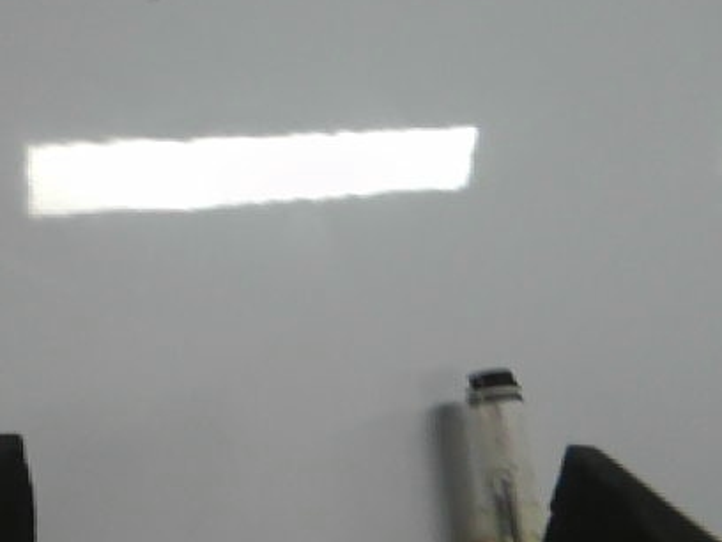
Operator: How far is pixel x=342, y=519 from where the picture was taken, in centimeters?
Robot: 25.0
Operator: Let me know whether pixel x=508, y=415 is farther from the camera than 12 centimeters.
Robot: yes
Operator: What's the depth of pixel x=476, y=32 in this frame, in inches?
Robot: 12.5
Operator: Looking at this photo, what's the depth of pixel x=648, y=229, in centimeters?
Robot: 32.2
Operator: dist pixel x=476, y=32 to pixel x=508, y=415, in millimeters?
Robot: 139
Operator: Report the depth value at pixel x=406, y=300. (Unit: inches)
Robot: 10.9
